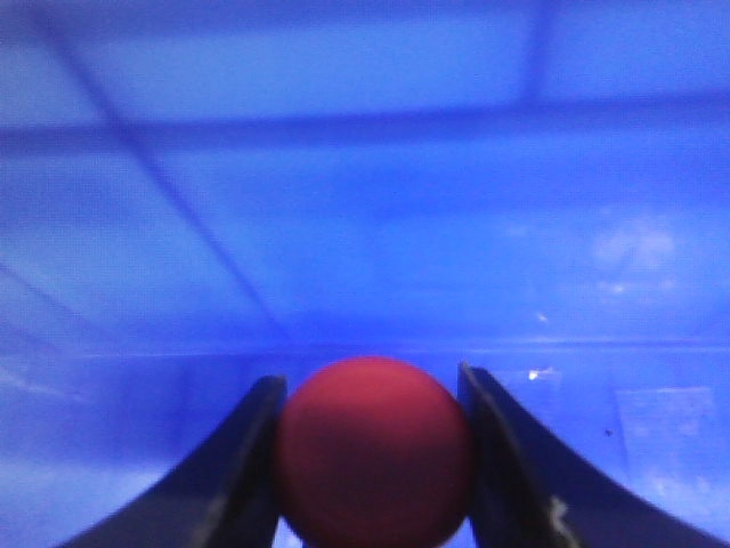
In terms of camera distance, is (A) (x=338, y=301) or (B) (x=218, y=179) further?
(A) (x=338, y=301)

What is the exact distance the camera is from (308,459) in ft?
0.30

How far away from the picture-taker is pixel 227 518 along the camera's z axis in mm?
71

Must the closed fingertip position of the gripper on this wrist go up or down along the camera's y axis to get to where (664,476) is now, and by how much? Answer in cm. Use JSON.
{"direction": "down", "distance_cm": 3.7}

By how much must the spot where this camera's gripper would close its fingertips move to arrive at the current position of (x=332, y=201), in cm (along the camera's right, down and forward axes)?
(-0.9, -4.5, 0.8)

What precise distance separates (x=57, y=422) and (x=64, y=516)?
34 millimetres

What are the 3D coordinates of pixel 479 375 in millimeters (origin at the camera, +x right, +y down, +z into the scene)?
(23, 22, 109)

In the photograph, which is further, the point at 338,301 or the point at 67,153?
the point at 338,301

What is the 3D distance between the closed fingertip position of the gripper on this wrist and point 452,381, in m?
0.09

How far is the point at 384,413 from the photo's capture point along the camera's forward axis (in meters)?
0.10

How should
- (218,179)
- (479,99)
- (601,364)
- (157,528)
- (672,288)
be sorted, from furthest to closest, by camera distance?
(601,364) > (672,288) > (218,179) > (479,99) > (157,528)

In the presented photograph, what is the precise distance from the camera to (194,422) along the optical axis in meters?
0.20

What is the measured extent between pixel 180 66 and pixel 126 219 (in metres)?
0.05

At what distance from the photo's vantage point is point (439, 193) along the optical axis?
0.393 ft

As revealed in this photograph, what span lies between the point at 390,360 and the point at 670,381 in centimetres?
13.5

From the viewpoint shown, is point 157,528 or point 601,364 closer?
point 157,528

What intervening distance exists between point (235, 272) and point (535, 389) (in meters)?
0.11

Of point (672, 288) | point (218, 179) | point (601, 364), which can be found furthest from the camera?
point (601, 364)

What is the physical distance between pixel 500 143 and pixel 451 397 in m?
0.05

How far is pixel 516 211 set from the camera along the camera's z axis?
0.12 m

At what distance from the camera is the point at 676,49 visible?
8.6cm

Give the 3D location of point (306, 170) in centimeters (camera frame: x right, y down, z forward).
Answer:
(-1.1, -1.8, 11.5)

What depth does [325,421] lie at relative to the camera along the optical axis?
96 mm

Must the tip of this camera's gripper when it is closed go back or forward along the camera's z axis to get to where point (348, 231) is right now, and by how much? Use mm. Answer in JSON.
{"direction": "forward", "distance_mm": 19}

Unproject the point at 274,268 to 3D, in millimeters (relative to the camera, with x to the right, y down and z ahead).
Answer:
(-24, 2, 155)

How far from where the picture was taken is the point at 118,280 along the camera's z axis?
0.540 feet
